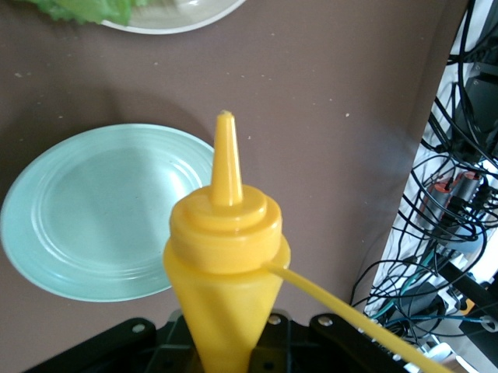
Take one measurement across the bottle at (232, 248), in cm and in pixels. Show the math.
Physical size ~ 3.7 cm
Edges: (169, 224), (283, 268)
Apparent size = sqrt((283 - 169)**2 + (268 - 224)**2) = 122 px
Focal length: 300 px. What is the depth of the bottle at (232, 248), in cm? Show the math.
Depth = focal length * physical size / apparent size = 300 * 3.7 / 122 = 9.1 cm
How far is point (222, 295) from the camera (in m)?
0.090
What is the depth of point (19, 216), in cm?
23.1
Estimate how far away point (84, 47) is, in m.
0.207
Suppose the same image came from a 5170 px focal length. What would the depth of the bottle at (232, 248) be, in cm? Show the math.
Depth = focal length * physical size / apparent size = 5170 * 3.7 / 122 = 156.8 cm
